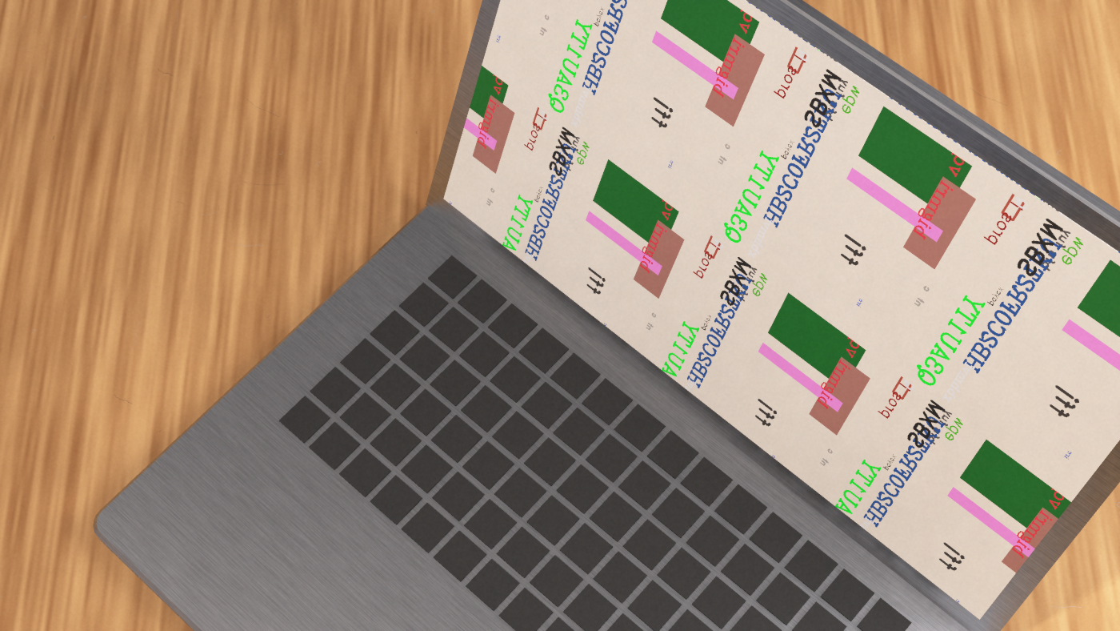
Report the depth value at the surface at (114, 516). Report lengths in mm. -> Around 688mm.
In this picture, how far from the camera is the laptop at pixel (670, 359) (mm)? -> Estimated at 697mm.
Estimate how far from the lens the surface at (1082, 266) is. Report lengths in mm. -> The surface at (1082, 266) sits about 553mm away.
How much distance separates the camera from the surface at (679, 222) (mm)? -> The surface at (679, 222) sits about 660mm away.
Give me the range from the camera to the surface at (834, 579). Report lengths in mm. -> 667mm.
What distance separates the surface at (363, 290) from the camera (mm)? -> Roughly 735mm from the viewpoint.
